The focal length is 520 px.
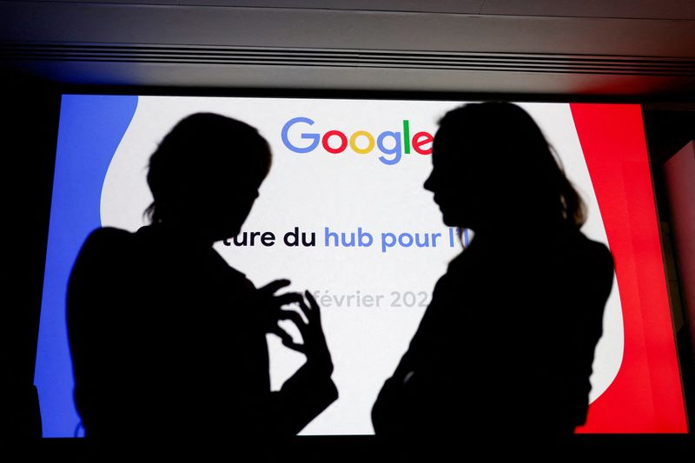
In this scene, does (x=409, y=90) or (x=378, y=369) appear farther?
(x=409, y=90)

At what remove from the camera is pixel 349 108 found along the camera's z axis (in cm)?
264

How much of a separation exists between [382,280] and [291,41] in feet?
4.05

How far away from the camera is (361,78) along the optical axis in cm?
274

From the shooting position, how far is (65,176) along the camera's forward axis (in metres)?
2.50

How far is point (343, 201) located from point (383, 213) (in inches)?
7.9

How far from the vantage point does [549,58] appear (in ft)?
8.56

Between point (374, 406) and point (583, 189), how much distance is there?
1450 mm

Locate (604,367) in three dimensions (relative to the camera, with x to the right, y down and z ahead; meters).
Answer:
(1.14, 0.60, 2.30)

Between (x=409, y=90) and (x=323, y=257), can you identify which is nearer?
(x=323, y=257)

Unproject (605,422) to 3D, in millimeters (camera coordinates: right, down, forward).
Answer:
(1122, 833, 2252)

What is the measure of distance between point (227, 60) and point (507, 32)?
138 centimetres

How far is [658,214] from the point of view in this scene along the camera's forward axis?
2582 mm

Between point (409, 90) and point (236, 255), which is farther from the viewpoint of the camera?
point (409, 90)

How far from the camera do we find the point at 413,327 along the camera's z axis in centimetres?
233

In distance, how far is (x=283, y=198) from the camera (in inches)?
97.6

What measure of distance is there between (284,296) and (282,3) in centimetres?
131

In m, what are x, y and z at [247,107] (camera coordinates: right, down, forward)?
(-0.51, -0.63, 2.62)

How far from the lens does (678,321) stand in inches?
101

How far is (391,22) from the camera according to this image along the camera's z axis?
239 cm

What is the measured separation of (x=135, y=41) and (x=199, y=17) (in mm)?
371
